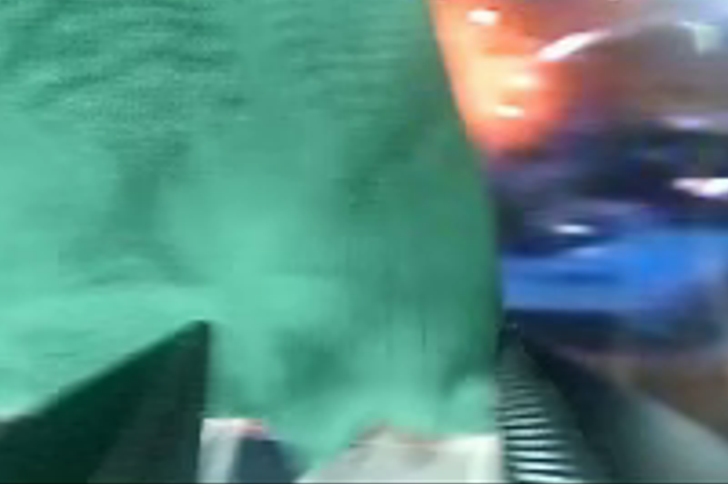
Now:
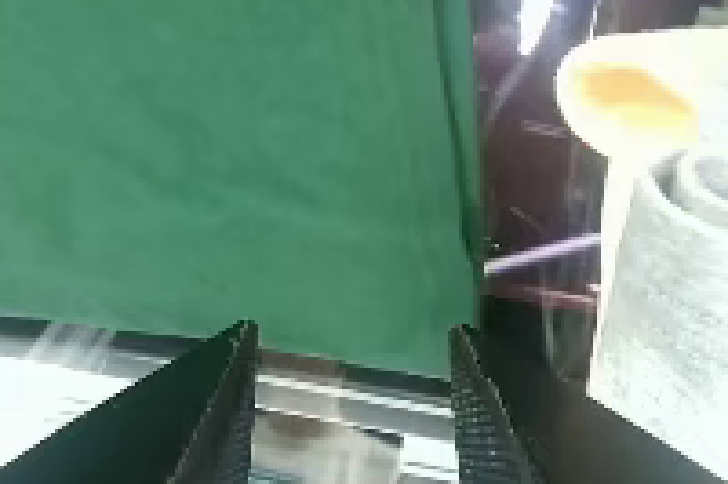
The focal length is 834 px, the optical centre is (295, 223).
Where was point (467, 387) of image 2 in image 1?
on the gripper
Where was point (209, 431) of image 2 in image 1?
on the gripper
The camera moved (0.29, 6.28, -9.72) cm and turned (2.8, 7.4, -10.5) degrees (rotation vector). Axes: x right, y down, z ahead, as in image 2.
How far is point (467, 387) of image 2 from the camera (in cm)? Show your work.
Same point in image 1: it moves with the camera, so can't triangulate
Estimated depth ≈ 15.1 cm
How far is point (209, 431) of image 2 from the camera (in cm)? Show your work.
Same point in image 1: it moves with the camera, so can't triangulate
Estimated depth ≈ 13.1 cm
